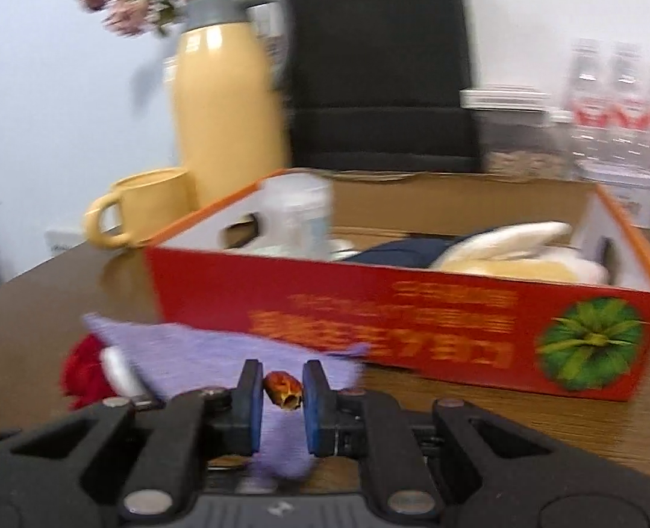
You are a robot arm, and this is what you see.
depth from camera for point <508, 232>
Roughly 263 mm from the viewpoint.
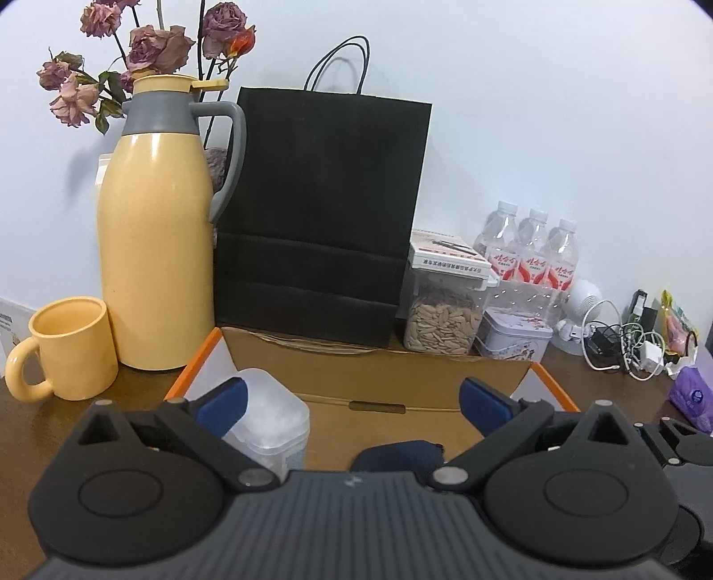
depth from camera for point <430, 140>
Roughly 469 mm from the viewpoint.
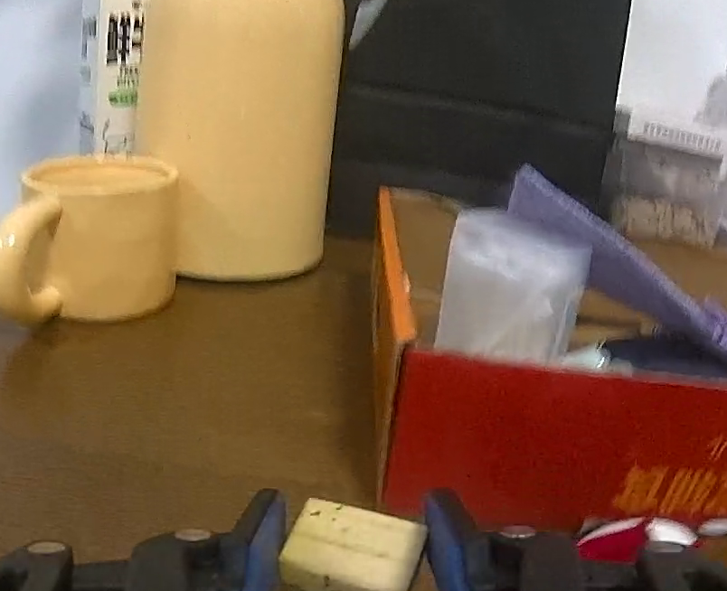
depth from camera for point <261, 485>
Roughly 246 mm from the viewpoint.
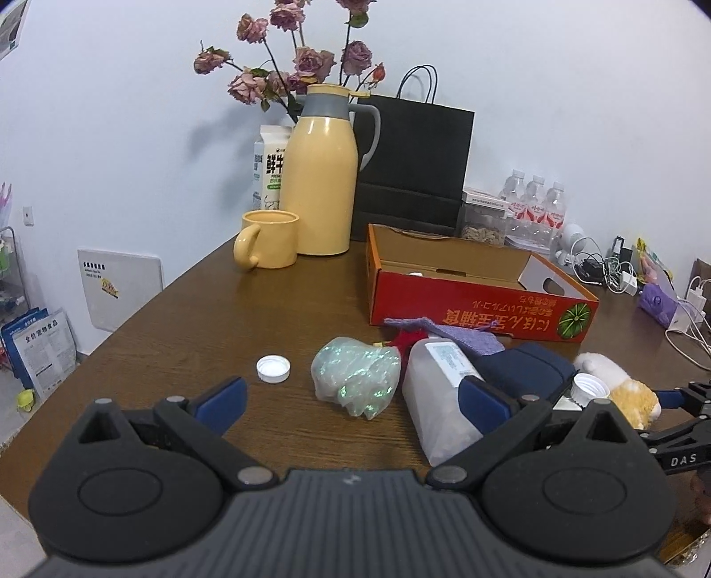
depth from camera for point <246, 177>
Roughly 795 mm from the viewpoint.
